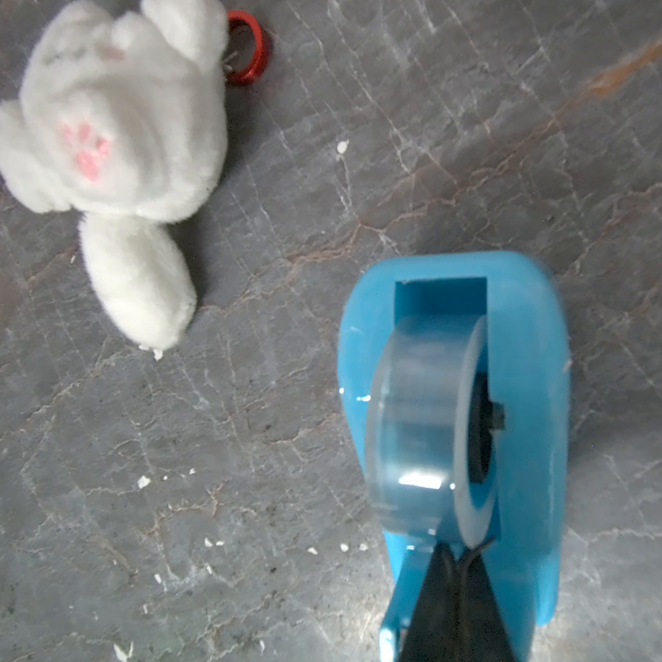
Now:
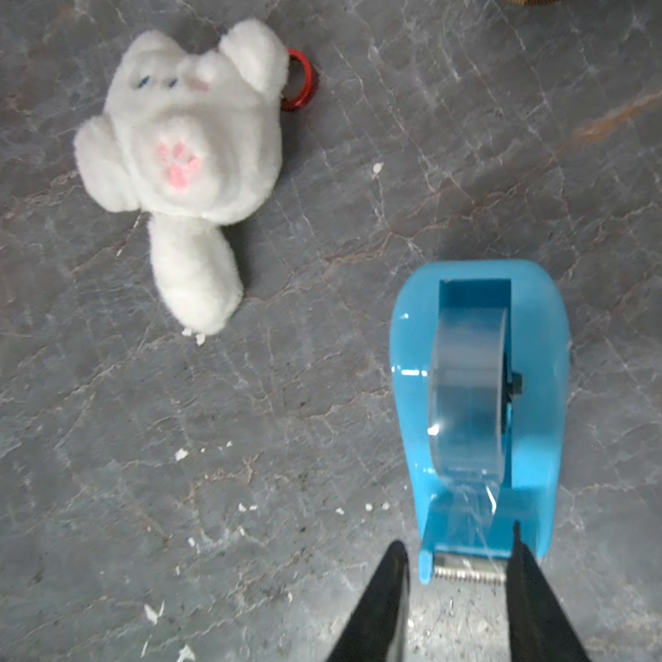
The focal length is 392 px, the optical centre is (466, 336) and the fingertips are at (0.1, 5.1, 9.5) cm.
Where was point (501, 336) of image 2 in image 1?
[470, 352]
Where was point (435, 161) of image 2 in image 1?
[409, 134]
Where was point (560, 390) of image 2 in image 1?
[556, 418]
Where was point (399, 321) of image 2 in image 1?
[347, 335]
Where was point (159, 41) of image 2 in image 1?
[86, 10]
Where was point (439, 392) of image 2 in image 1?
[387, 428]
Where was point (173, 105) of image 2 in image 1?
[82, 79]
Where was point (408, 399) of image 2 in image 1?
[361, 431]
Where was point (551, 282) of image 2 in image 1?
[542, 279]
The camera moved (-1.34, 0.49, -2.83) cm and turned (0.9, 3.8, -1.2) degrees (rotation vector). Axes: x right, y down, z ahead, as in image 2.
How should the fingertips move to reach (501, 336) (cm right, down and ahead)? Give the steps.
Match in image 1: (470, 352)
Lens distortion: small
With the camera's turn undone = (470, 352) rotated by (-0.9, -3.8, 1.2) degrees = (444, 358)
Disparity in x = 444 - 501 = -57 px
Pixels from centre = 444 - 466 = -22 px
Depth = (focal length · move right - pixels from centre · move ahead) / disparity = (392 · (-1.34) - (-22) · (-2.83)) / (-57) = (-525.28 - 62.26) / (-57) = -587.54 / (-57) = 10.3 cm
Right of the camera = (x - centre x) · depth / focal length = (501 - 466) · 10.3 / 392 = 0.9 cm
Down from the camera = (y - centre y) · depth / focal length = (336 - 336) · 10.3 / 392 = 0.0 cm
Offset = (right, down, depth) - fingertips = (0.9, 0.0, 10.3) - (0.1, 5.1, 9.5) = (0.8, -5.1, 0.8) cm
Between the fingers? no
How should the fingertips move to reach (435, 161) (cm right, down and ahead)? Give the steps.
Match in image 1: (409, 134)
Lens distortion: small
With the camera's turn undone = (409, 134) rotated by (-0.9, -3.8, 1.2) degrees = (387, 138)
Disparity in x = 387 - 435 = -48 px
Pixels from centre = 387 - 466 = -79 px
Depth = (focal length · move right - pixels from centre · move ahead) / disparity = (392 · (-1.34) - (-79) · (-2.83)) / (-48) = (-525.28 - 223.57) / (-48) = -748.85 / (-48) = 15.6 cm
Right of the camera ≈ -1.2 cm
Down from the camera ≈ -6.5 cm
Offset = (right, down, depth) - fingertips = (-1.2, -6.5, 15.6) - (0.1, 5.1, 9.5) = (-1.3, -11.6, 6.1) cm
Between the fingers? no
